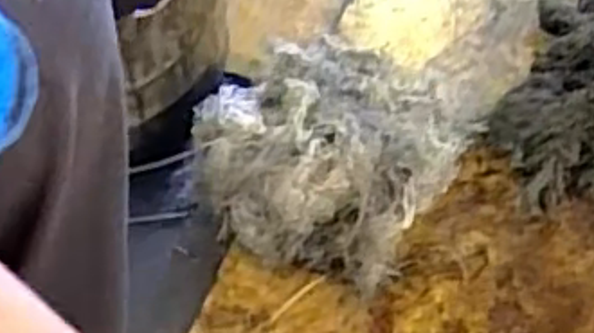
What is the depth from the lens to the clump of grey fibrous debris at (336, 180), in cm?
72.5
